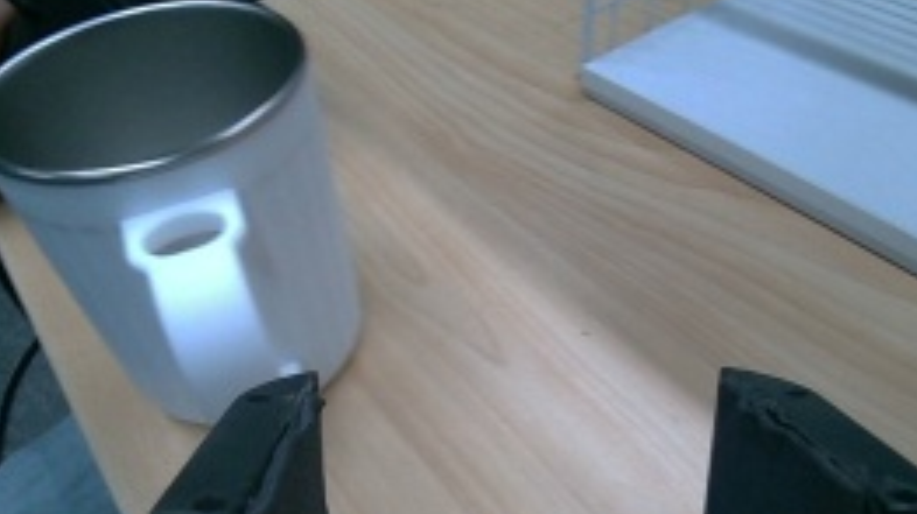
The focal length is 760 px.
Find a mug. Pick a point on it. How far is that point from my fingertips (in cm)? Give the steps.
Where the fingertips would meet: pixel (513, 414), depth ≈ 11.2 cm
Mug: pixel (141, 124), depth ≈ 20.6 cm
Ahead = object depth − fingertip depth = 20.6 − 11.2 = 9.4 cm
Right of the fingertips ≈ -9.4 cm
Down from the fingertips ≈ -7.3 cm
Total distance = √(ahead² + right² + down²) = √(9.4² + (-9.4)² + (-7.3)²) = 15.2 cm
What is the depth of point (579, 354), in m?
0.253
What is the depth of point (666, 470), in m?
0.222
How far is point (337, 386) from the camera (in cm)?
25.3
